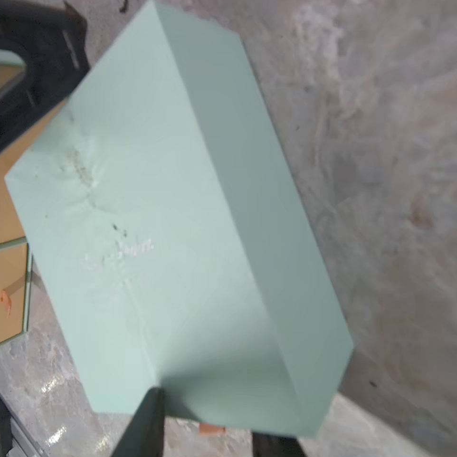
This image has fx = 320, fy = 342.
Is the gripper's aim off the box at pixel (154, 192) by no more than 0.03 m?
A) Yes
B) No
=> B
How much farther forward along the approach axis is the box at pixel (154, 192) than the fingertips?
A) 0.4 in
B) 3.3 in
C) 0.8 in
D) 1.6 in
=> A
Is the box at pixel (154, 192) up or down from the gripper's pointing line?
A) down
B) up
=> B
